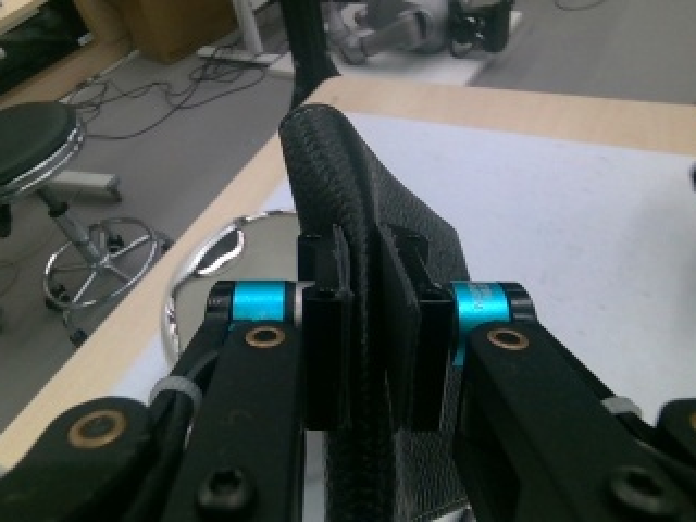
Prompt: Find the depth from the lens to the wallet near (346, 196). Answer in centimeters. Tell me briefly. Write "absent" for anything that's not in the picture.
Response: The depth is 12 centimeters.

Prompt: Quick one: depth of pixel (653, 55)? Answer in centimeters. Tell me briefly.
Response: 173 centimeters.

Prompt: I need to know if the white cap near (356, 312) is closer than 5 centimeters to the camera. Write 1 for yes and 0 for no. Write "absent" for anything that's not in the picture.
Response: absent

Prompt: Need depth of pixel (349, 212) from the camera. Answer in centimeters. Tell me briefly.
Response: Maybe 12 centimeters.

